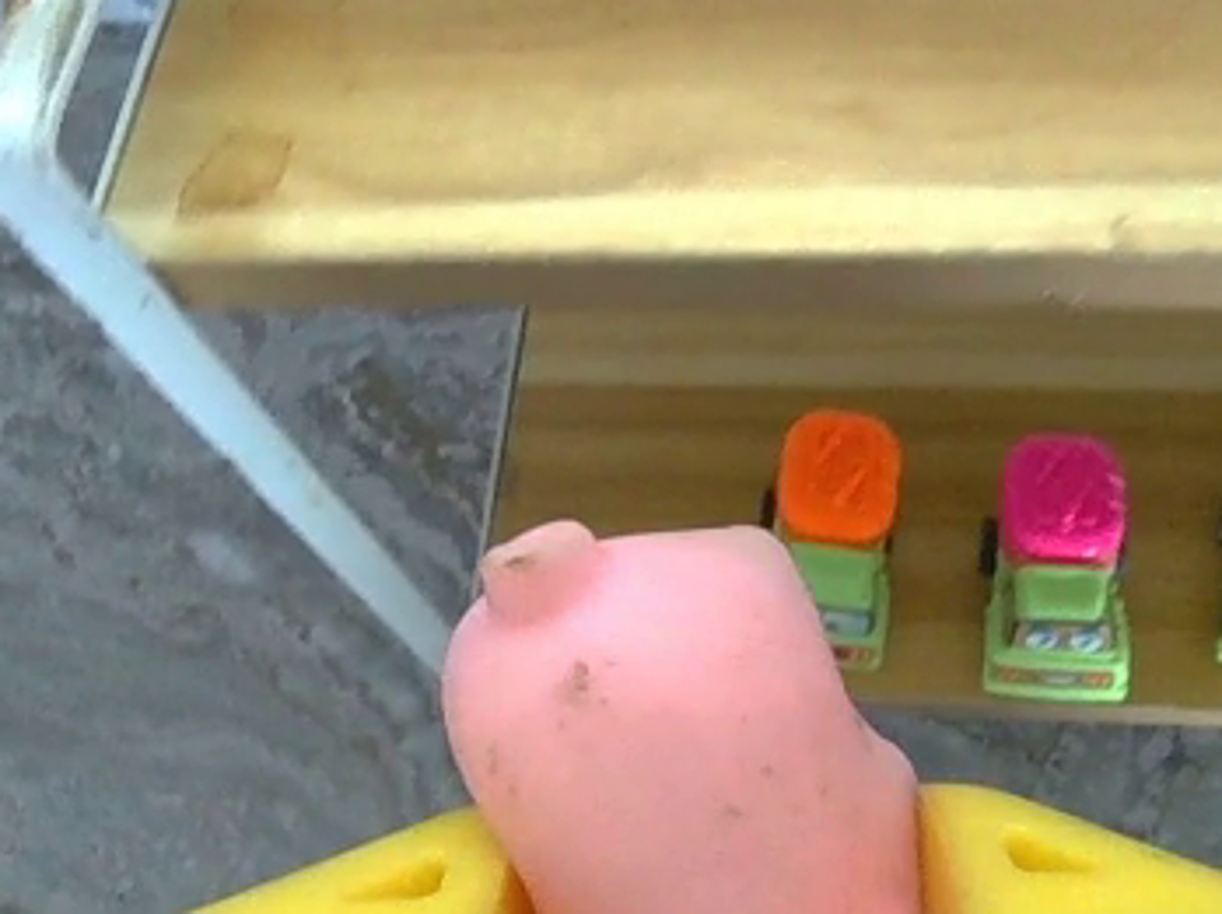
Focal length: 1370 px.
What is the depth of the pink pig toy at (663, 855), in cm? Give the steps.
Real size ≈ 2.5 cm
Edge pixels: (518, 877), (920, 819)
Size in pixels = √((920 − 518)² + (877 − 819)²) = 406 px
Depth = focal length × real size / size in pixels = 1370 × 2.5 / 406 = 8.4 cm
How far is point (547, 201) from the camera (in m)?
0.164
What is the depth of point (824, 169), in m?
0.161
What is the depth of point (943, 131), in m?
0.162
